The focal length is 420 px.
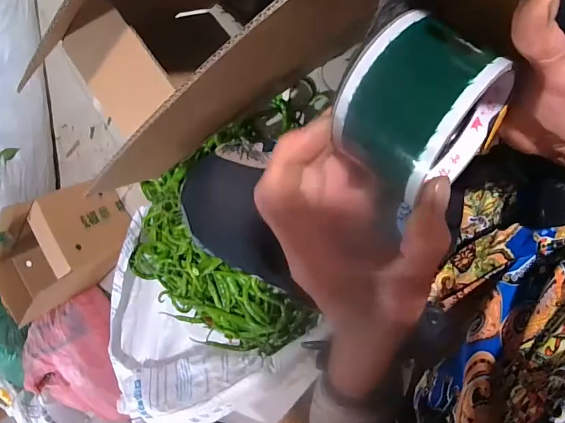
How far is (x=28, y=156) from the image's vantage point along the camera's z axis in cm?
96.5

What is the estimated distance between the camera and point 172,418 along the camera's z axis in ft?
3.164

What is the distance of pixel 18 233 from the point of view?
3.077 feet

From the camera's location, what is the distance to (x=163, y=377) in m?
0.934

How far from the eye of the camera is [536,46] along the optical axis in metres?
0.130

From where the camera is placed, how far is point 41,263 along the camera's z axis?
1.111 m

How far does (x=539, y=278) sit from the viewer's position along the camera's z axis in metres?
0.274

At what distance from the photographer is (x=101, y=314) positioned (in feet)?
3.560

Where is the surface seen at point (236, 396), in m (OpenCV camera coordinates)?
(-0.106, 0.384, 0.814)

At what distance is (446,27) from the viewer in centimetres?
15.7
